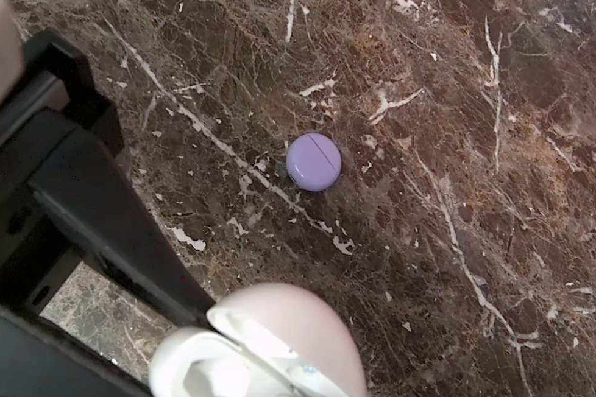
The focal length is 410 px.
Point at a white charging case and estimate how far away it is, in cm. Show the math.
Location: (280, 356)
Endpoints: (151, 390), (352, 339)
Span in pixels = √((352 − 151)² + (390 − 339)²) = 207 px
Real span ≈ 5.1 cm
Distance from the camera = focal length × real span / span in pixels = 410 × 5.1 / 207 = 10.1 cm
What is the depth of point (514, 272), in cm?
38.6
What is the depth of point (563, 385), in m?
0.366
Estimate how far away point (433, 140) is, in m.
0.406
